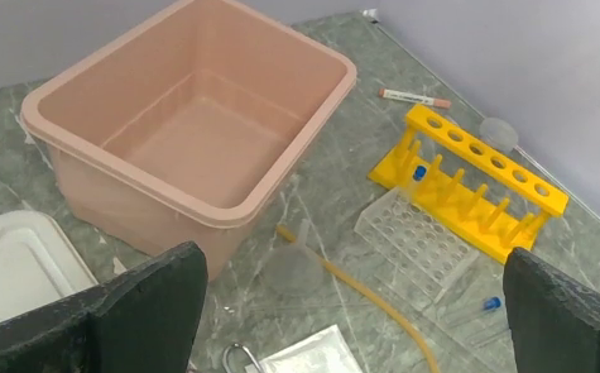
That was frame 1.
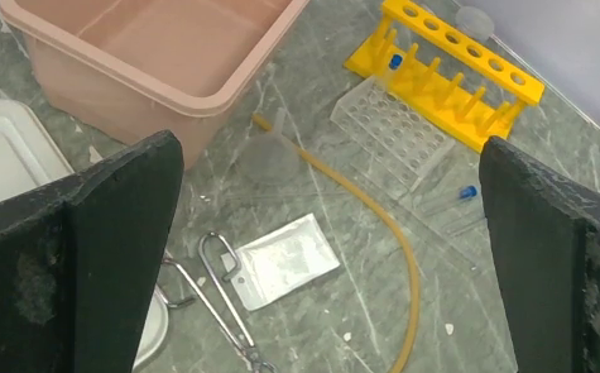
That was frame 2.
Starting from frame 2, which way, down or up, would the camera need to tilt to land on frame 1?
Up

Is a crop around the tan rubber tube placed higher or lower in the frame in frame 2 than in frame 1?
Higher

